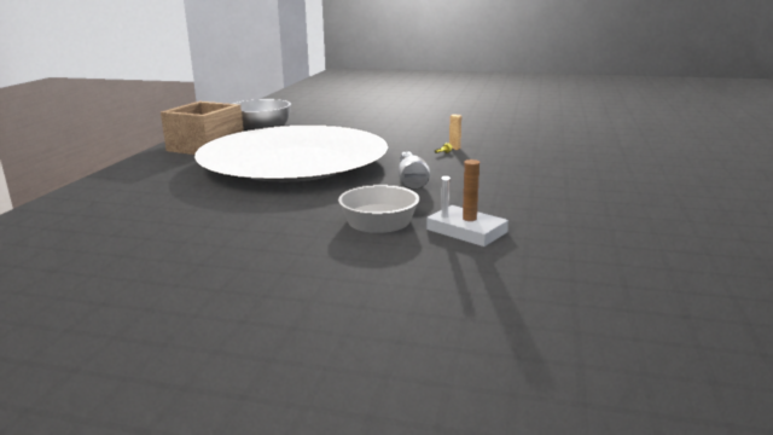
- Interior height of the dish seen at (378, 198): 2 centimeters
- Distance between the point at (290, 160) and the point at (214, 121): 14 centimeters
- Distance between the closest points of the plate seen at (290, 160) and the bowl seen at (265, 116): 2 centimeters
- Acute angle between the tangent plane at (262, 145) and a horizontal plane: 17 deg
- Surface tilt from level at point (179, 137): 90 deg
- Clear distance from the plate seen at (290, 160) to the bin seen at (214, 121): 1 centimeter
